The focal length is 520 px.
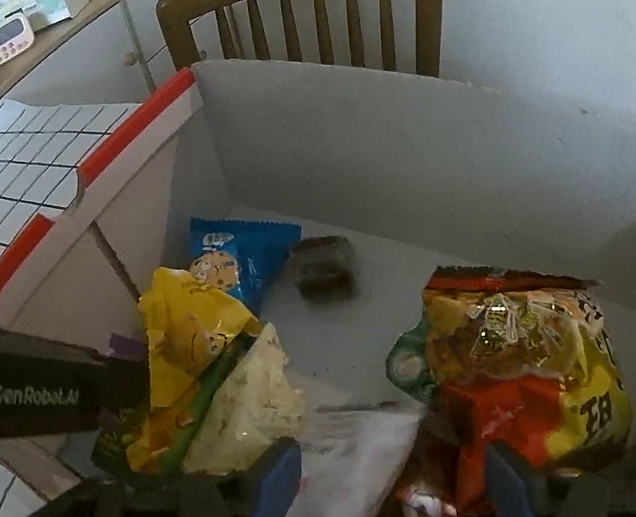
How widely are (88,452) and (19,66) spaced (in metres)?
0.621

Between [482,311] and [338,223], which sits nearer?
[482,311]

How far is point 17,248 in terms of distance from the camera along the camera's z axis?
0.677 feet

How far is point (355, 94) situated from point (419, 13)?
0.654 metres

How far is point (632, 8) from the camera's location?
2.449 feet

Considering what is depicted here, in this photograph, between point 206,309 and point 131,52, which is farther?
point 131,52

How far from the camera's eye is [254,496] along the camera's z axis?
0.090 meters

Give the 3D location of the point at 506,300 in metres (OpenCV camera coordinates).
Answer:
(0.065, 0.014, 0.173)

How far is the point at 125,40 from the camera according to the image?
0.797 metres

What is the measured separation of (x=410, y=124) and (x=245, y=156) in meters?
0.108

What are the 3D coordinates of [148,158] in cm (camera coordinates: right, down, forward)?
(-9.0, -5.4, 26.4)

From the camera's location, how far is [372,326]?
0.886 feet

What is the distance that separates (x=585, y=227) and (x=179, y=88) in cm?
22.6

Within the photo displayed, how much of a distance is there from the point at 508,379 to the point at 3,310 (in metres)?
0.211

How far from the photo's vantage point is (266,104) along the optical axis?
27.5 cm

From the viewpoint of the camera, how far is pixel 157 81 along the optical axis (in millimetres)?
895

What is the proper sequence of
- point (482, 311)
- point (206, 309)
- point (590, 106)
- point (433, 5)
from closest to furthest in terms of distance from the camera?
point (482, 311) < point (206, 309) < point (433, 5) < point (590, 106)

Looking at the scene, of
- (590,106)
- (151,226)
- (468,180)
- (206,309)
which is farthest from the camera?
(590,106)

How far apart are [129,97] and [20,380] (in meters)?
0.854

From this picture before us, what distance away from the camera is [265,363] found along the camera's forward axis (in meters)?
0.216

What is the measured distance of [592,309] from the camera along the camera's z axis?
175mm

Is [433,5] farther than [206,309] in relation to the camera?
Yes

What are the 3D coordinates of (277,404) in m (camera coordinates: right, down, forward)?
(-0.017, 0.057, 0.200)
